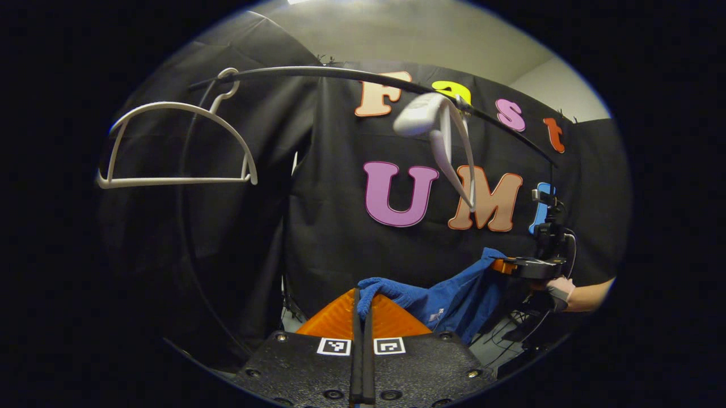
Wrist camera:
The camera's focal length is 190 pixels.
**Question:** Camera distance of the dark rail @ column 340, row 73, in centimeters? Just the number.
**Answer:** 16.8

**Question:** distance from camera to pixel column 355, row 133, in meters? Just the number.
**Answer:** 0.735

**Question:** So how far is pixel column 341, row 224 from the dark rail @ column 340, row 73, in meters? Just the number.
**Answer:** 0.669

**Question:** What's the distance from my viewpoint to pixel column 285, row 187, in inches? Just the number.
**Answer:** 29.1

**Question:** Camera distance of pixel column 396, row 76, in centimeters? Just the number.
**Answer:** 66.4

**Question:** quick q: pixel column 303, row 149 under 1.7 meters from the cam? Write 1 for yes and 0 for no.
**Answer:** 1

